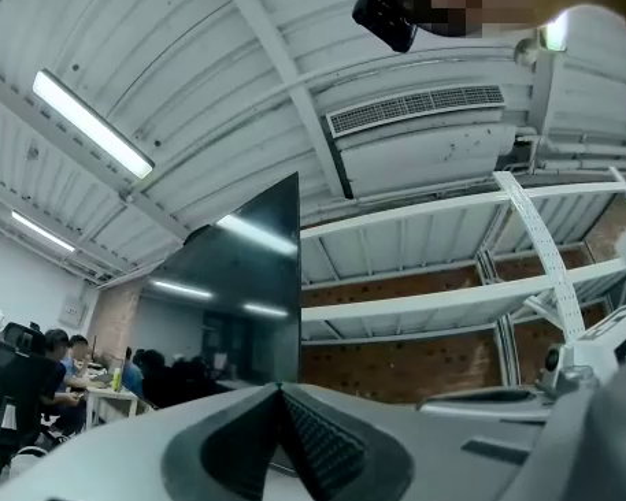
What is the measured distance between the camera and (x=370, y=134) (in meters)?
1.353

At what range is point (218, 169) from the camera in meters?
1.786

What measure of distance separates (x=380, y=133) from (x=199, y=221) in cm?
218.1

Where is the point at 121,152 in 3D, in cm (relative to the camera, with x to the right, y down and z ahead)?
(-133.3, -78.0, 106.1)

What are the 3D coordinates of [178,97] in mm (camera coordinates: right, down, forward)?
(-929, -1192, 1184)

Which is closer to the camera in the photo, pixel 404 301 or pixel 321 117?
pixel 404 301

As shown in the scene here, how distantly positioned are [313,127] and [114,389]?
9.649ft

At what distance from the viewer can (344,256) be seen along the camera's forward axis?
1.231m

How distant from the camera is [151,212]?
193.5 centimetres

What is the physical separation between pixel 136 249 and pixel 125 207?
116.3 centimetres

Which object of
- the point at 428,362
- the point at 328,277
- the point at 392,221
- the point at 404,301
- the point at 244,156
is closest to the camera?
the point at 404,301

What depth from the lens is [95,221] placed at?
2.033 m

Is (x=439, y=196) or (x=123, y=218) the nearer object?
(x=439, y=196)

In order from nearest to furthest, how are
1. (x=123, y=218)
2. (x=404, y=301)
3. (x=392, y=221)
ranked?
(x=404, y=301) < (x=392, y=221) < (x=123, y=218)

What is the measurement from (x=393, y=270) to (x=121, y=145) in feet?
6.866

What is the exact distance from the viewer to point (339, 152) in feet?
4.866

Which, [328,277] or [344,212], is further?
[344,212]

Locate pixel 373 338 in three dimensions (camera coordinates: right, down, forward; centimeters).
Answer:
(39.3, 54.2, 122.1)

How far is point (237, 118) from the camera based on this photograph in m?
1.422

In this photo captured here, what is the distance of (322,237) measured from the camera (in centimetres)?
107.4

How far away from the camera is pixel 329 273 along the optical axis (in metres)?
1.406

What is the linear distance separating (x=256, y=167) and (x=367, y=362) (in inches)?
71.39

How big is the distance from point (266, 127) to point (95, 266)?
13.810ft
